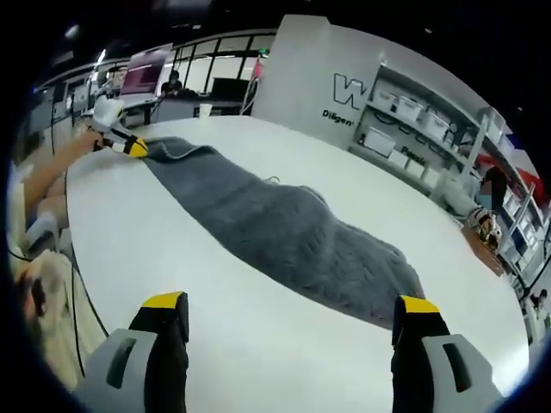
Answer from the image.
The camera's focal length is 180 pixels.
Query: Is pixel (306, 155) further back in the scene than the table located at (259, 344)? Return JSON.
Result: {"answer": true}
Query: what is distance of the long strip located at (284, 233) to the camera
I need it in centimetres. Return JSON.
Result: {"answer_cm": 26.3}
Query: If you measured straight from the table located at (259, 344) to the long strip located at (284, 233) with a ruler, what would you get in centimetres? Return JSON.
Result: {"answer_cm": 15.9}
Query: How far away does pixel (316, 357) sit from the point where this was shot in centimetres? Return JSON.
Result: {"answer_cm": 13.6}
Query: Tell which is farther away: pixel (383, 165) or pixel (292, 255). Return JSON.
Result: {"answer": "pixel (383, 165)"}
Query: Estimate how far pixel (368, 302) lies from pixel (414, 143) in the physical scene. I need it in centimetres. Return JSON.
Result: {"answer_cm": 278.2}
Query: Is pixel (414, 143) located more distant from the camera compared to pixel (234, 310)? Return JSON.
Result: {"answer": true}
Query: what is distance of pixel (368, 302) to the camera
I need it in centimetres. Return JSON.
Result: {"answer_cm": 19.9}
